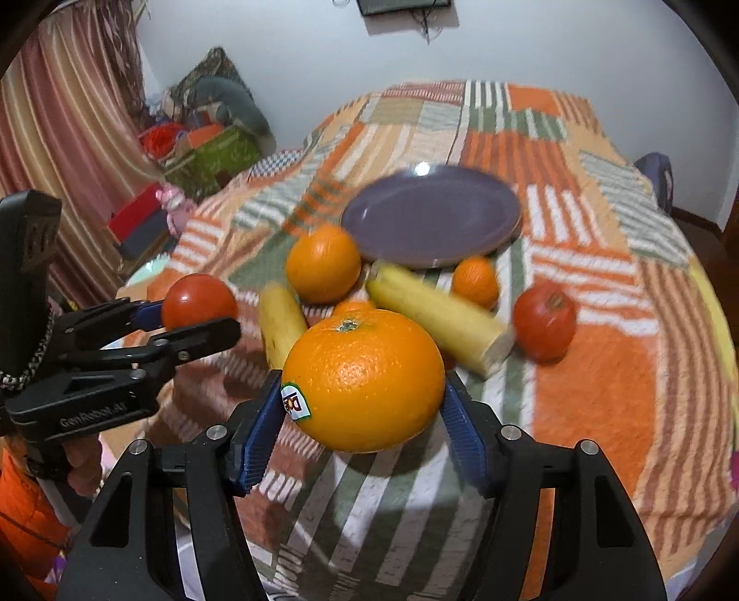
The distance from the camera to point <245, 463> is 6.3 cm.
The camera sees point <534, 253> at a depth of 21.3 cm.
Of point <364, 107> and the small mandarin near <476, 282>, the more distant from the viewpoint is point <364, 107>.
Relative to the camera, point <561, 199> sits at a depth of 25.1 cm.
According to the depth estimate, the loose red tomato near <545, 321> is 13.5 cm from the camera.
